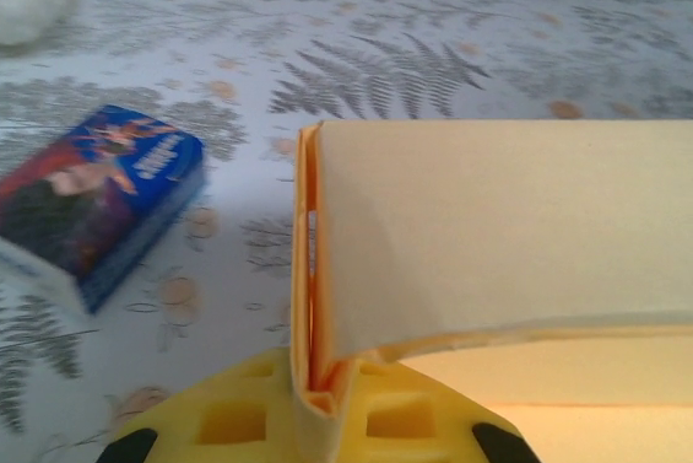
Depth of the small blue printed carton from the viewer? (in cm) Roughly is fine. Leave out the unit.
16
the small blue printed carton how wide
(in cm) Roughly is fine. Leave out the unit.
7
